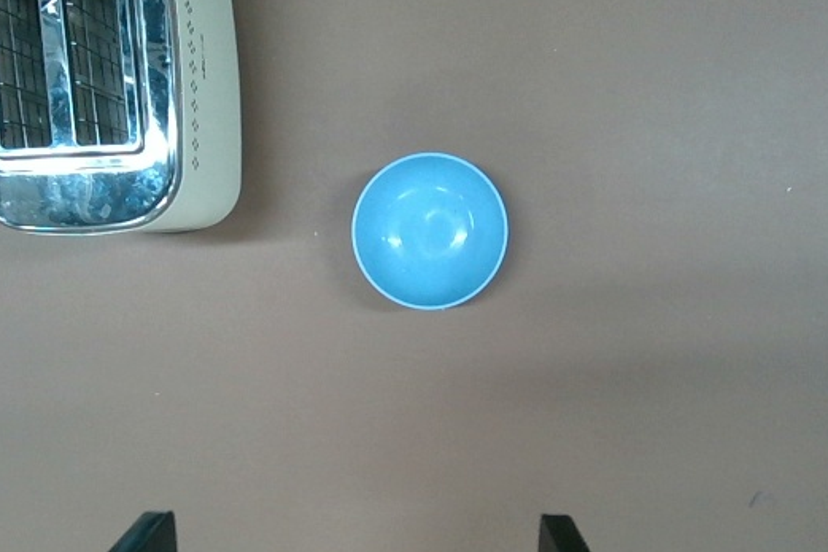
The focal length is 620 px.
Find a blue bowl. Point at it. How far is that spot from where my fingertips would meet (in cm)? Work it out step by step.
Where the fingertips would meet: at (357, 551), depth ≈ 16.4 cm
Blue bowl: at (431, 217), depth ≈ 56.5 cm
Ahead = object depth - fingertip depth = 56.5 - 16.4 = 40.1 cm
Right of the fingertips ≈ 4.3 cm
Down from the fingertips ≈ -15.5 cm
Straight-line distance = √(ahead² + right² + down²) = √(40.1² + 4.3² + (-15.5)²) = 43.2 cm
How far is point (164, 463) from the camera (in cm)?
61.7
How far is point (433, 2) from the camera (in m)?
0.55
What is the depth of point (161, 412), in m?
0.61
